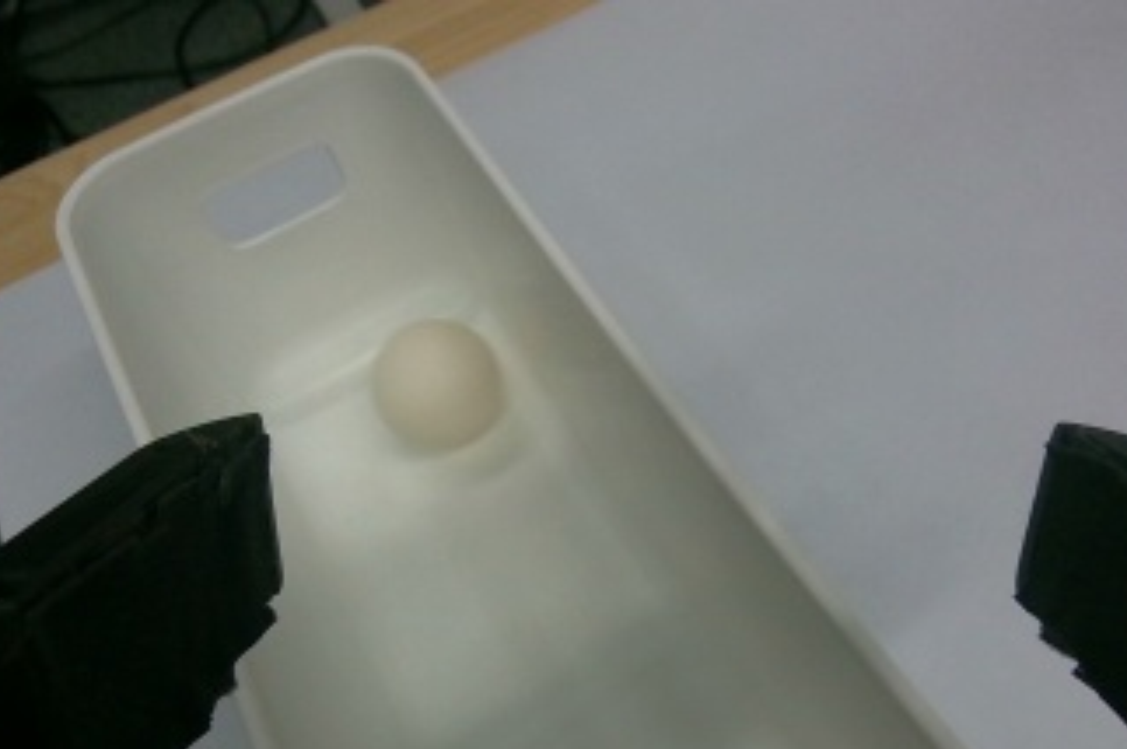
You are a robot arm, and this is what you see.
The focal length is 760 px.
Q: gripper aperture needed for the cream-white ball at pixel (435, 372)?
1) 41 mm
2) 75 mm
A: 1
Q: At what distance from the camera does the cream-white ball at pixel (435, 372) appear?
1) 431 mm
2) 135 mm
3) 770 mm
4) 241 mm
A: 4
